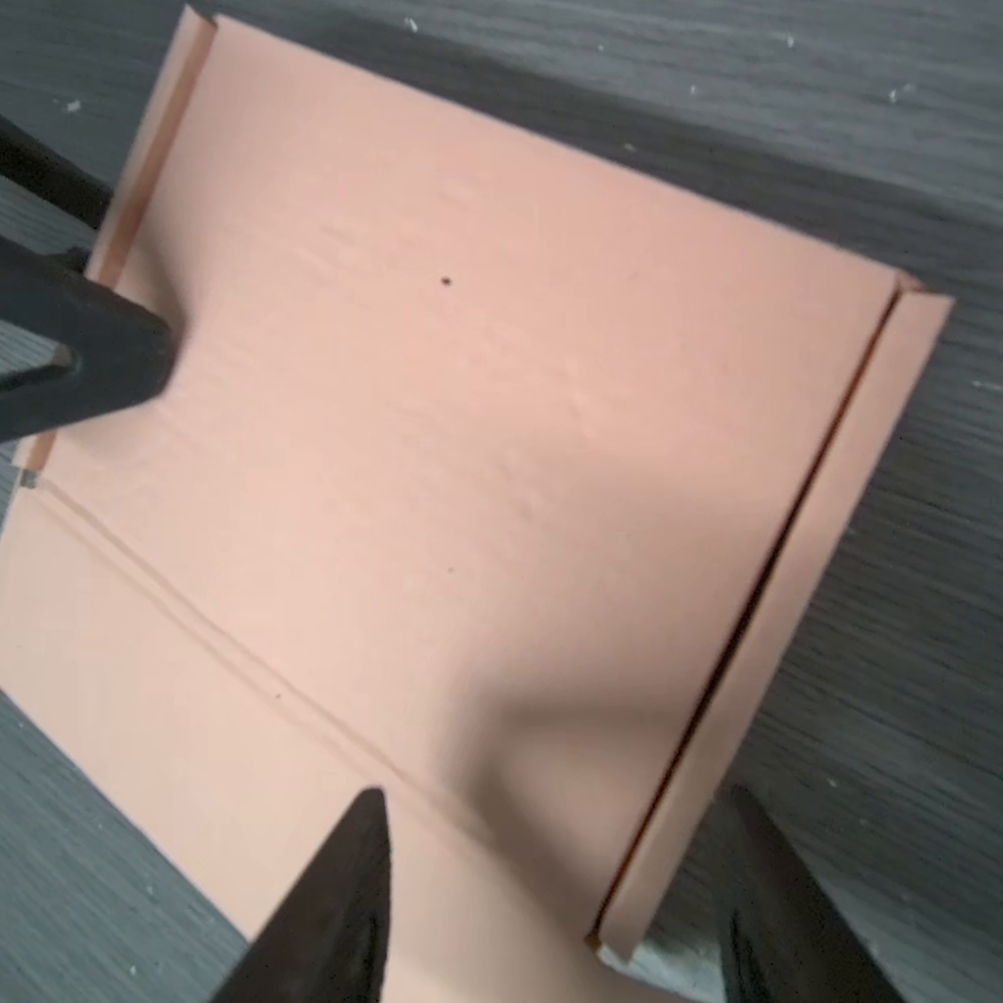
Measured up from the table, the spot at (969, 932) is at 0.0 centimeters.
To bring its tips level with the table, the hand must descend 5.1 centimeters.
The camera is 14.4 centimeters above the table.
